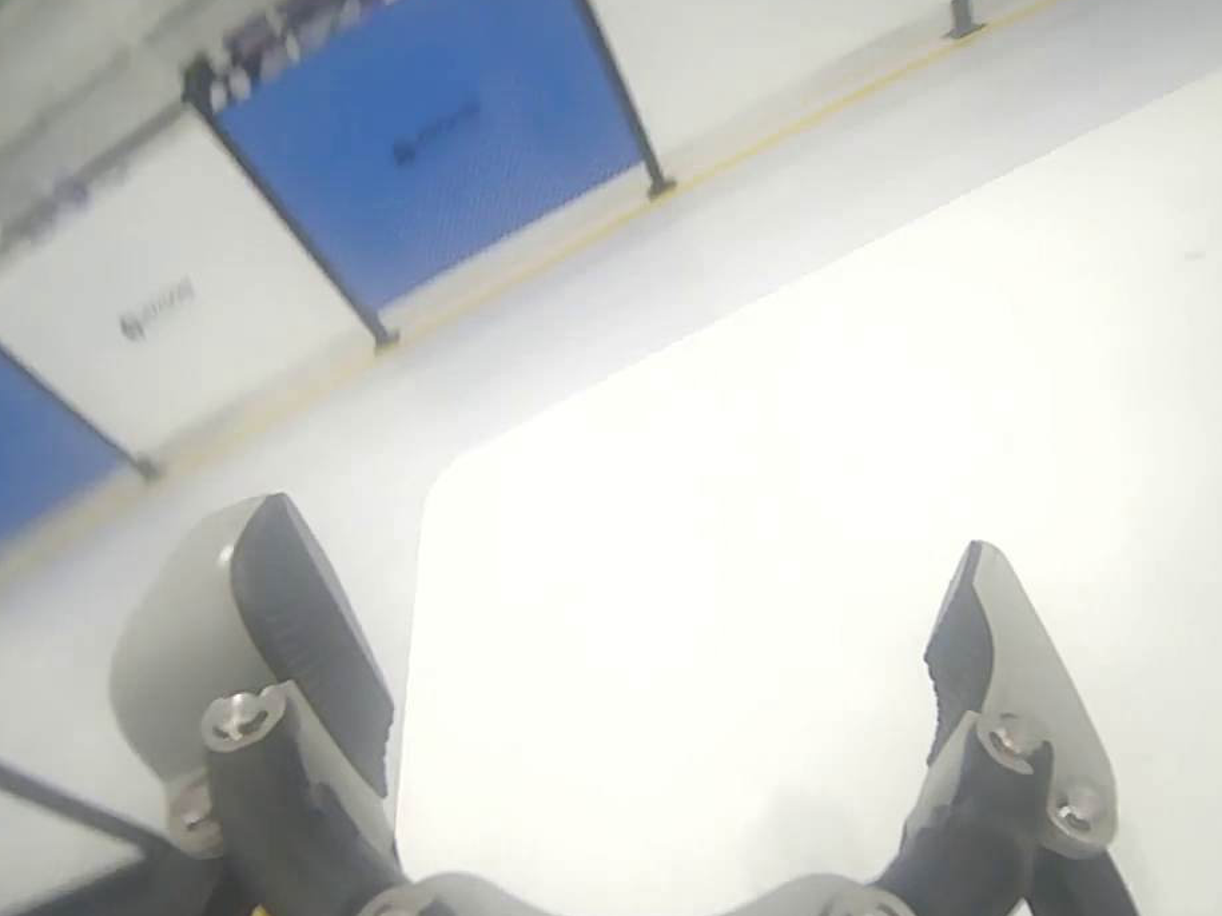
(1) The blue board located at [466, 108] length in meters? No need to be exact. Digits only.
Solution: 1.3
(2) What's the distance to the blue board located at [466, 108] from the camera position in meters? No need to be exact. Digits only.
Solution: 2.2
